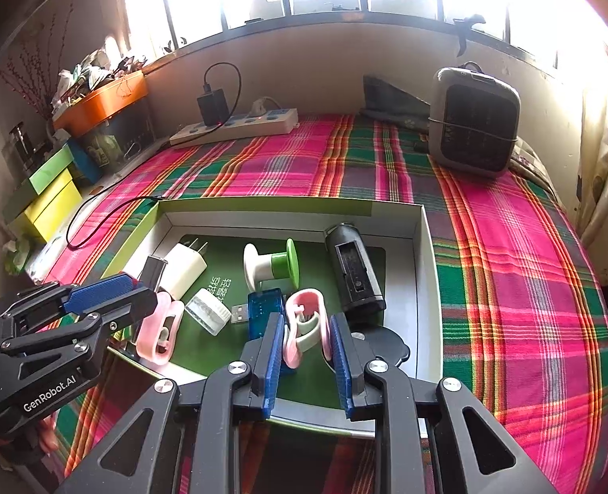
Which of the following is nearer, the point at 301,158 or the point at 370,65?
the point at 301,158

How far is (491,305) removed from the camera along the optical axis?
135 millimetres

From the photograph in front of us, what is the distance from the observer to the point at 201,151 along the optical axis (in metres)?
0.38

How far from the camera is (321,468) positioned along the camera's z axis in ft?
0.29

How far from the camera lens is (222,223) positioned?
8.40 inches

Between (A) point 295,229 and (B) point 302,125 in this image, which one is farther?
(B) point 302,125

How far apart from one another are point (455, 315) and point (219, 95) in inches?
18.91

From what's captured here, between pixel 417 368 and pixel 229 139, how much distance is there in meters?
0.43

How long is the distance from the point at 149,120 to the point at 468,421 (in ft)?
2.44

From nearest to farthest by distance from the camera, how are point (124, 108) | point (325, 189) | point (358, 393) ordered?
point (358, 393) → point (325, 189) → point (124, 108)

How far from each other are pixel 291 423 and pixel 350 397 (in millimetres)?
35

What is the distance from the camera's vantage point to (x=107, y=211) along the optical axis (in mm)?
301

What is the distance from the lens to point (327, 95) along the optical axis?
1.318 ft

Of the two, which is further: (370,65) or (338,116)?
(338,116)

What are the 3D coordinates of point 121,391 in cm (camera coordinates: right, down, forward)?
(-13.6, 10.5, 11.9)

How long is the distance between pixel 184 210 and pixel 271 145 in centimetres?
18.6

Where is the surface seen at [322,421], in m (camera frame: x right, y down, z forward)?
(0.010, 0.092, 0.105)

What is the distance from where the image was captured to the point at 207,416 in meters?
0.05

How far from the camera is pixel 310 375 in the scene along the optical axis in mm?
124

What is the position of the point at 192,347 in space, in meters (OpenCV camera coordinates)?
(-0.075, 0.066, 0.141)

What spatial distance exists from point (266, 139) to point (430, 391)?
38.4 centimetres

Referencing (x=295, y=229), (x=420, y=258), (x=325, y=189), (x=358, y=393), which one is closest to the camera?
(x=358, y=393)

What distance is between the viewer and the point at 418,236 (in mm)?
163
